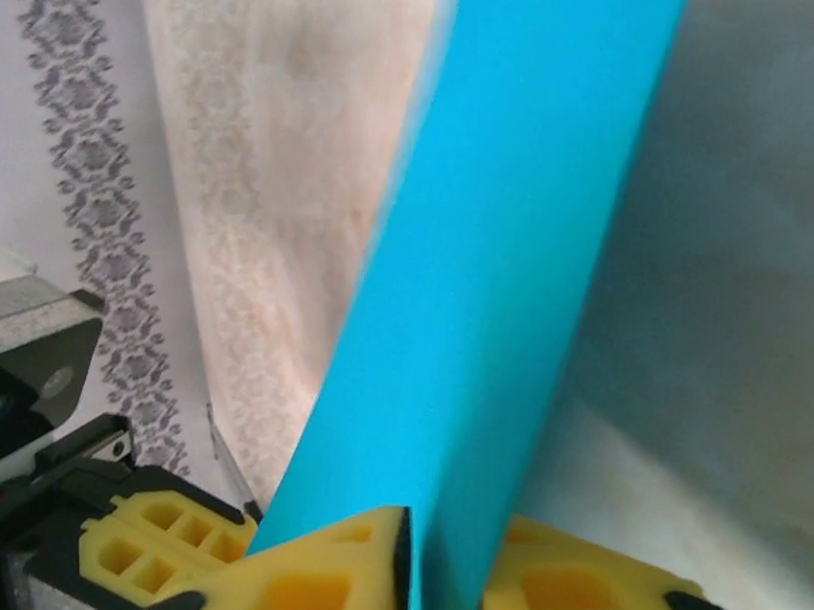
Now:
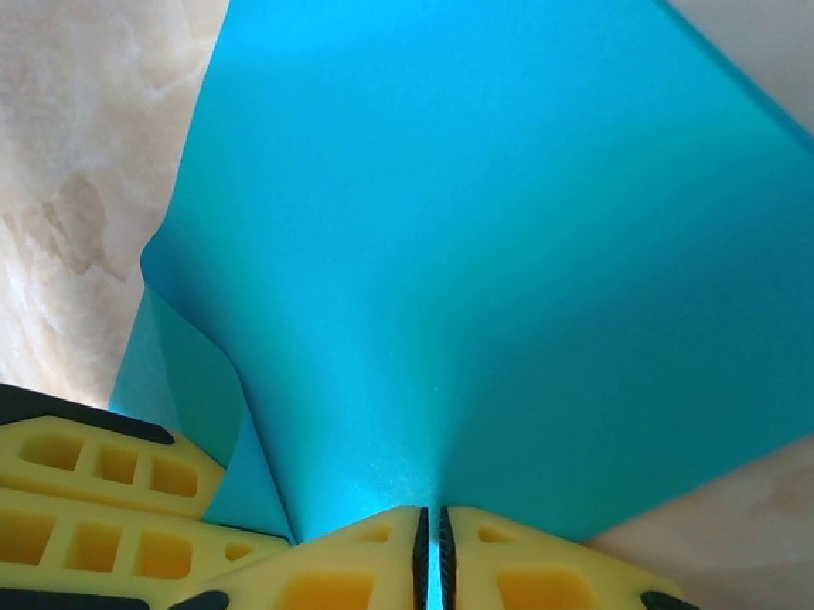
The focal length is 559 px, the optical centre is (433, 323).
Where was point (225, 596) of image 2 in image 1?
on the gripper
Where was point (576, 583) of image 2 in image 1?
on the gripper
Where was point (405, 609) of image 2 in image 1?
on the gripper
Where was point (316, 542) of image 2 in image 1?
on the gripper
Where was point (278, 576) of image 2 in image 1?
on the gripper
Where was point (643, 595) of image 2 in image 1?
on the gripper
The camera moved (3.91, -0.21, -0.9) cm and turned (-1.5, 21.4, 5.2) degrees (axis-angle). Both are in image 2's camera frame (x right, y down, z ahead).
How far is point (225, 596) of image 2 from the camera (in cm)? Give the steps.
Match in image 1: it moves with the camera, so can't triangulate
Depth ≈ 6.3 cm
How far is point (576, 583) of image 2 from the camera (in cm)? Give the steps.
Match in image 1: it moves with the camera, so can't triangulate
Depth ≈ 6.9 cm
